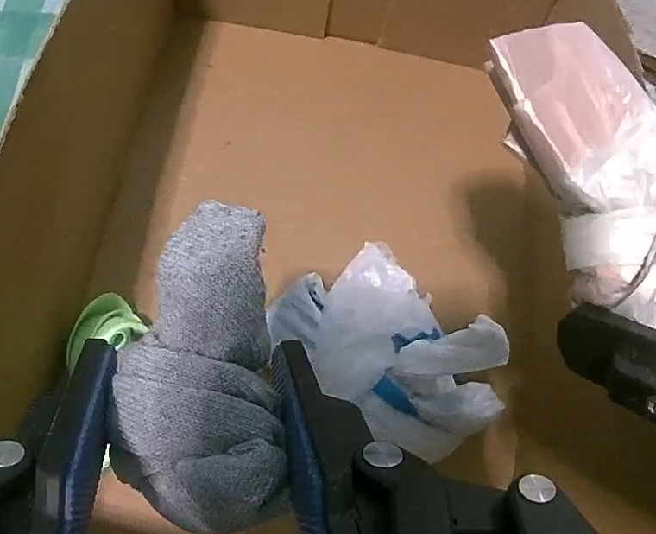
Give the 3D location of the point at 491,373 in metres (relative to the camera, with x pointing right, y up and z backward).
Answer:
(0.082, -0.052, -0.249)

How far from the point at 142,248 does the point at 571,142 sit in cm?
18.9

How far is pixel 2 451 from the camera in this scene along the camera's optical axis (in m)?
0.070

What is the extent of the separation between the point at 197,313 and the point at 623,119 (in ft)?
0.390

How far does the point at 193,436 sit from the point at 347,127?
217 mm

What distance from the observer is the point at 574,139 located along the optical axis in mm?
123

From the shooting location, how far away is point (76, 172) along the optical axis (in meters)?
0.188

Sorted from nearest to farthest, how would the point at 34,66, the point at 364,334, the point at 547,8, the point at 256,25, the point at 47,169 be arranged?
the point at 34,66 < the point at 47,169 < the point at 364,334 < the point at 547,8 < the point at 256,25

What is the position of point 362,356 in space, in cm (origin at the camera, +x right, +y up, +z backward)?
(1.4, -3.4, -20.2)

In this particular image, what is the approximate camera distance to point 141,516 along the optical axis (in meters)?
0.198

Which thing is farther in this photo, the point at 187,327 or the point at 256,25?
the point at 256,25

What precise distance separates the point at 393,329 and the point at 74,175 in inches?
5.49

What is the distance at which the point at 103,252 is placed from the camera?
0.231 metres

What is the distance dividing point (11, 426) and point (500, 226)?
249mm

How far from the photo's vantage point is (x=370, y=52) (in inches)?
11.78

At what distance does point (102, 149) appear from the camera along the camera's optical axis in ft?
0.688

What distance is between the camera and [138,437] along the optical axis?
93mm

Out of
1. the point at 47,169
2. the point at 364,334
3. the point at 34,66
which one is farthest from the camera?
the point at 364,334

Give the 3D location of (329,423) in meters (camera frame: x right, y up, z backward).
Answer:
(0.001, -0.029, -0.095)

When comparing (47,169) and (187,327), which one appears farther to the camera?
(47,169)

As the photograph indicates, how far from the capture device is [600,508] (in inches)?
6.51

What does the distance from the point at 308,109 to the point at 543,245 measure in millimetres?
144
